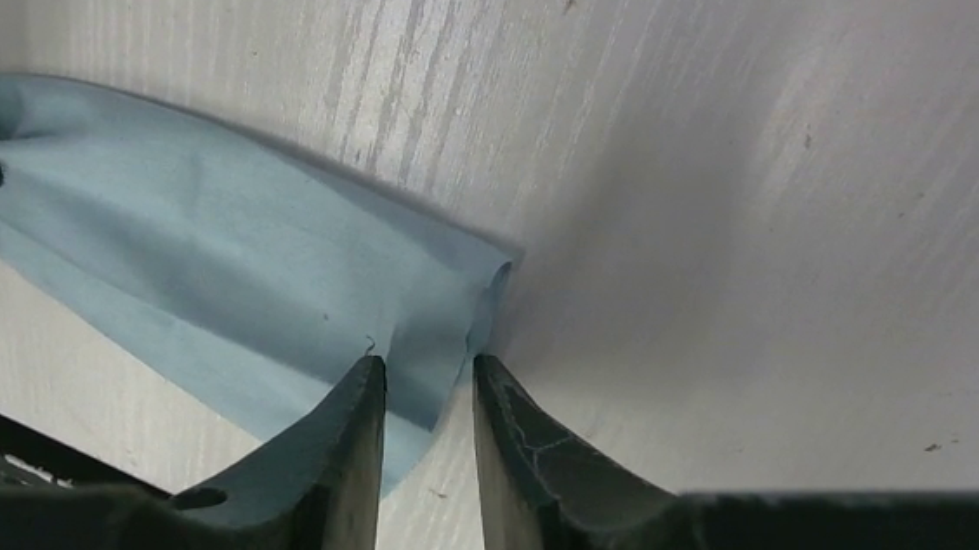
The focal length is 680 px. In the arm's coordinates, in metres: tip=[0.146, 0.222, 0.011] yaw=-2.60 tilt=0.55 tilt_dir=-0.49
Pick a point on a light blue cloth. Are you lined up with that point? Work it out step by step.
Light blue cloth: at (247, 271)
Spot straight below the gripper: (433, 361)
Offset right in the picture ≈ -0.045 m
Offset up in the picture ≈ 0.017 m
Picture right, in the arm's axes = (cos(yaw), sin(yaw)) = (cos(-2.60), sin(-2.60)) = (-0.857, -0.516)
Picture up, in the arm's axes = (-sin(yaw), cos(yaw)) = (0.516, -0.857)
Move = offset right * picture right + offset up * picture up = -0.045 * (-0.857, -0.516) + 0.017 * (0.516, -0.857) = (0.047, 0.009) m
Goal = tip + move = (0.146, 0.222) + (0.047, 0.009) = (0.193, 0.231) m
Distance to move = sqrt(0.047^2 + 0.009^2) = 0.048 m
Lined up (within 0.02 m)? 0.048 >= 0.02, so no
